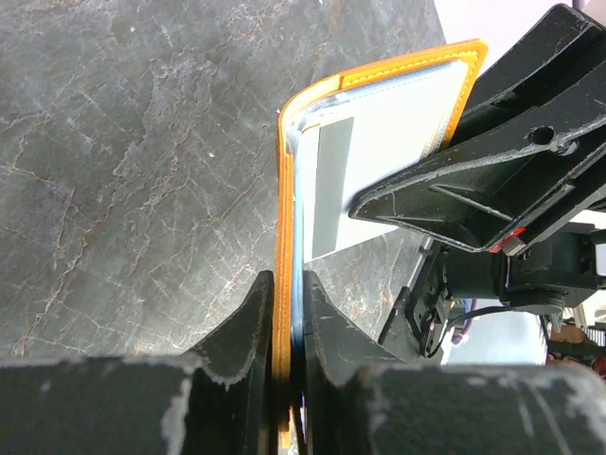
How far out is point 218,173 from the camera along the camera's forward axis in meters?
0.244

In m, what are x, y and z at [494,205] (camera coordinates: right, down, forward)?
(0.090, -0.010, 0.193)

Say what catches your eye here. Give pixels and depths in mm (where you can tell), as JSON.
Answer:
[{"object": "orange cover", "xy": [283, 199]}, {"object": "card", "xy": [388, 134], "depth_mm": 154}]

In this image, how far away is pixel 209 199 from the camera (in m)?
0.237

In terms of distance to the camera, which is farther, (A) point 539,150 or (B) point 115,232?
(B) point 115,232

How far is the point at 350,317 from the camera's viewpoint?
0.340 metres

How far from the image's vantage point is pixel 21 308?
0.526 feet

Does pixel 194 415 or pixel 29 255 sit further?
pixel 29 255

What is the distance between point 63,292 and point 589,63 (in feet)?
0.792

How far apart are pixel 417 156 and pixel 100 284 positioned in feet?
0.497

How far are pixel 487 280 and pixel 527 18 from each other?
36.9cm

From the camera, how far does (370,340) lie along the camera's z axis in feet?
0.277

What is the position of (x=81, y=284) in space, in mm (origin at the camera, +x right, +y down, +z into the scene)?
(-98, 25, 179)

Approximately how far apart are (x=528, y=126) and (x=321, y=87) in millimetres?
92

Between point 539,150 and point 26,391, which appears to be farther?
point 539,150

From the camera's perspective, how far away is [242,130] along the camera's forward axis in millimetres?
261

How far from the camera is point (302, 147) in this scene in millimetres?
139

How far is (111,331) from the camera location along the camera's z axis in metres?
0.187
